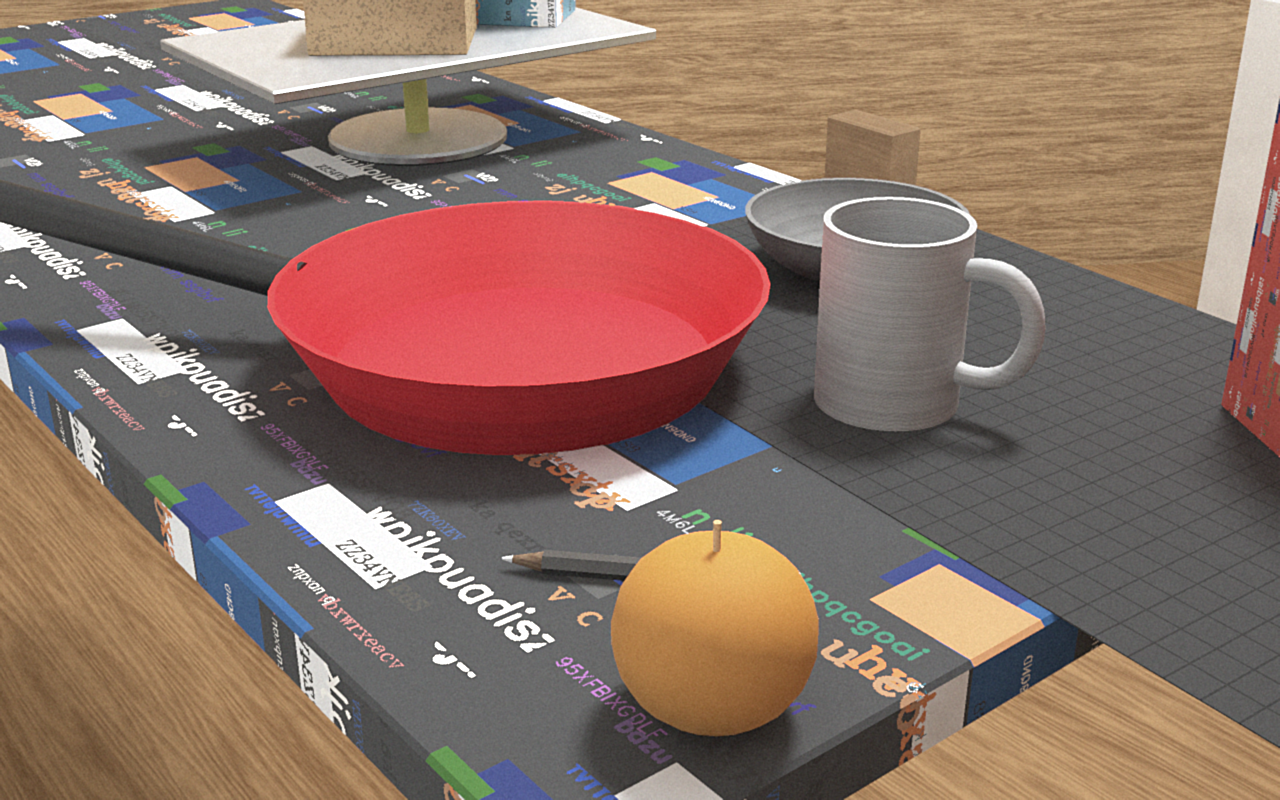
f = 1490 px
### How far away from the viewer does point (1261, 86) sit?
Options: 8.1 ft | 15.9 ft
8.1 ft

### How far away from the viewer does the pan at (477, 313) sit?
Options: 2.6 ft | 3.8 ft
2.6 ft

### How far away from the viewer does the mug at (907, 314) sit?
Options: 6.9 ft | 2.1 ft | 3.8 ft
2.1 ft

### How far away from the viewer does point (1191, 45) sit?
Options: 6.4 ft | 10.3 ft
10.3 ft

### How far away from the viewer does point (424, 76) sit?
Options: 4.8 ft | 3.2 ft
3.2 ft

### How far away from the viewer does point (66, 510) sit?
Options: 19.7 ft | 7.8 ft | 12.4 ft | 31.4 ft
7.8 ft

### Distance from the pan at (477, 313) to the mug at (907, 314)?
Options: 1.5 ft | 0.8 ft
0.8 ft

